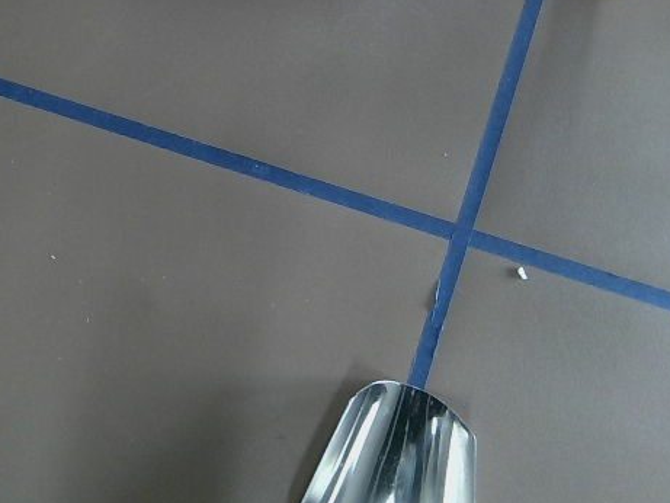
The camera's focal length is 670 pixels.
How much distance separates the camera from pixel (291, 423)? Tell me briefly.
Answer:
The z-distance from the camera to pixel (291, 423) is 375 millimeters.
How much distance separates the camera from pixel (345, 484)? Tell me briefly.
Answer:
The z-distance from the camera to pixel (345, 484) is 354 millimeters.
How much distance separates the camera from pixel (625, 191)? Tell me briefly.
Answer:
The z-distance from the camera to pixel (625, 191) is 396 millimeters.
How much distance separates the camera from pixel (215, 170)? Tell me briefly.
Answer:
The z-distance from the camera to pixel (215, 170) is 377 millimeters.
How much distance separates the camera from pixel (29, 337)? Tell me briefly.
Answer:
The z-distance from the camera to pixel (29, 337) is 365 millimeters.
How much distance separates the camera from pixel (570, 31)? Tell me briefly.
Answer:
The z-distance from the camera to pixel (570, 31) is 397 millimeters.
